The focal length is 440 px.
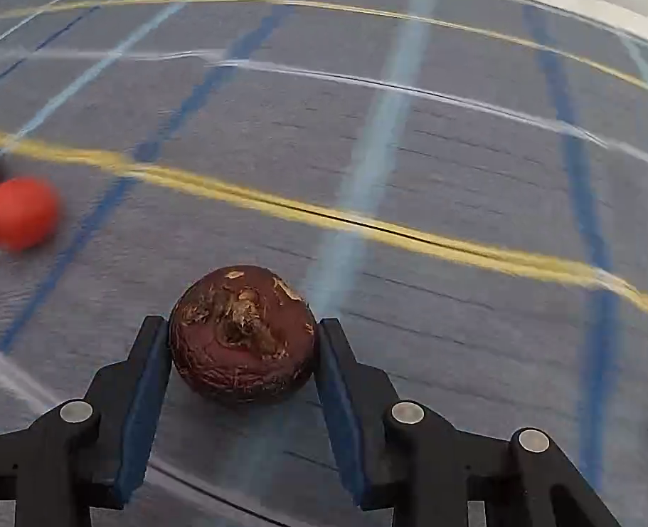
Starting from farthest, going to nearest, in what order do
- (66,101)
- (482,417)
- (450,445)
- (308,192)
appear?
(66,101) > (308,192) > (482,417) > (450,445)

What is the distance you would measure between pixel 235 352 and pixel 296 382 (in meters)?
0.018

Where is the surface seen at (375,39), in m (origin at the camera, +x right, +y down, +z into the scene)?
(0.040, -0.149, 0.269)

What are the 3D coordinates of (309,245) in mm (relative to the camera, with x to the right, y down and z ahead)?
(-6, -7, 165)

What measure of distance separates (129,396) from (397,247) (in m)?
0.113

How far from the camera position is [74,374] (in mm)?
129

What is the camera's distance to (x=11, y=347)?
0.132 meters

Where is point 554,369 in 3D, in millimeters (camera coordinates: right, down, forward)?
(81, 38, 134)

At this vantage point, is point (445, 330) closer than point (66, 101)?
Yes

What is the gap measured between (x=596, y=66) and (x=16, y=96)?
0.438 meters

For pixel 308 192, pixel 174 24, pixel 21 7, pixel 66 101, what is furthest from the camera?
pixel 21 7

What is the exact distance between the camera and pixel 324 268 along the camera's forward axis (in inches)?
6.27

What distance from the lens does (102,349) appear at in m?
0.136

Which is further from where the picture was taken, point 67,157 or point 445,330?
point 67,157

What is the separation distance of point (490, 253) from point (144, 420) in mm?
135

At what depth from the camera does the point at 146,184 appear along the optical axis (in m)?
0.184

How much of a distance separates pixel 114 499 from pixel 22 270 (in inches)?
5.24

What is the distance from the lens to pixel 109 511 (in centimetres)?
10.4

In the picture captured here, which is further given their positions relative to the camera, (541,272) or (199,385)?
(541,272)

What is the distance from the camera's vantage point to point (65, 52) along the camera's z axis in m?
0.280

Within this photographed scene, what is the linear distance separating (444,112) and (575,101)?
10.1 centimetres

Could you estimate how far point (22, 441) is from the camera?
61 mm

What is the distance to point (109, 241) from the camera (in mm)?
164
